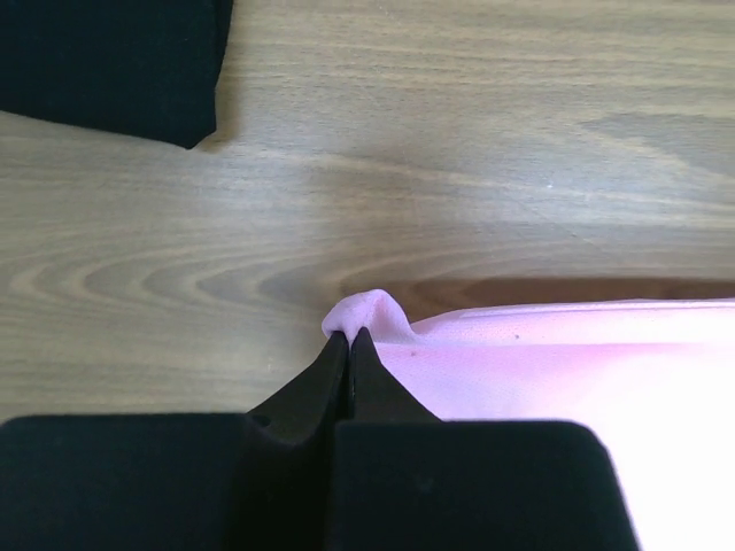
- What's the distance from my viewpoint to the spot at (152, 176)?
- ~189 mm
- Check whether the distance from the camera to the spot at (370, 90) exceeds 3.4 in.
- yes
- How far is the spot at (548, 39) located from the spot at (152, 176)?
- ~177 mm
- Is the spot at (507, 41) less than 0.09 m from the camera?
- no
